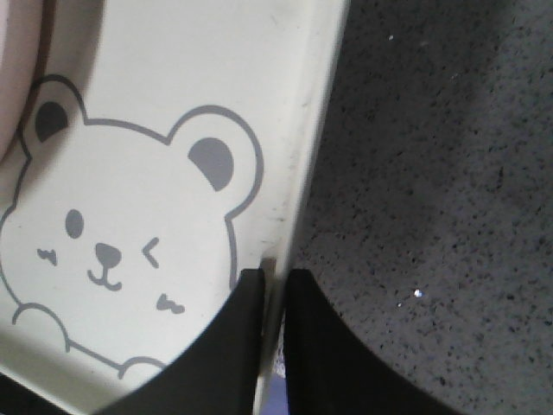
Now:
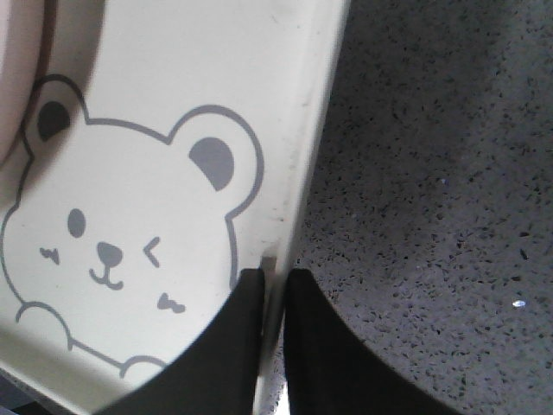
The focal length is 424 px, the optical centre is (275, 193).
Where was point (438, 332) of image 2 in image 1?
[476, 131]
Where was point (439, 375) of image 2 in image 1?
[477, 170]
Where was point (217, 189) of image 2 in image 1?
moved
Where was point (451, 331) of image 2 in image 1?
[489, 128]
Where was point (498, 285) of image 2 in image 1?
[534, 79]
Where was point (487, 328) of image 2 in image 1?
[525, 120]
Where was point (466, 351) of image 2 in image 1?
[504, 144]
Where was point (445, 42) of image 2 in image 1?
out of view
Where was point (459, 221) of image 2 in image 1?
[496, 27]
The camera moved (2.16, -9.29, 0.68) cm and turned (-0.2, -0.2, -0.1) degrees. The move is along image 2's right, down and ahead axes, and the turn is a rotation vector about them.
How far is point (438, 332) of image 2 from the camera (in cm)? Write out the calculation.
In image 1: (476, 131)
Lens distortion: small
With the camera's turn undone = (476, 131) rotated by (0.2, 0.2, 0.1) degrees = (478, 130)
Parallax in y = 130 − 332 = -202 px
Pixels from centre = 130 − 193 = -63 px
Depth = (focal length × move down − pixels from centre × move ahead) / parallax = (424 × (-9.29) − (-63) × 0.68) / (-202) = (-3938.96 − (-42.84)) / (-202) = -3896.12 / (-202) = 19.3 cm
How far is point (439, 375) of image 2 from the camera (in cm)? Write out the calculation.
In image 1: (477, 170)
Lens distortion: small
With the camera's turn undone = (477, 170) rotated by (0.2, 0.2, 0.1) degrees = (479, 169)
Parallax in y = 169 − 375 = -206 px
Pixels from centre = 169 − 193 = -24 px
Depth = (focal length × move down − pixels from centre × move ahead) / parallax = (424 × (-9.29) − (-24) × 0.68) / (-206) = (-3938.96 − (-16.32)) / (-206) = -3922.64 / (-206) = 19.0 cm
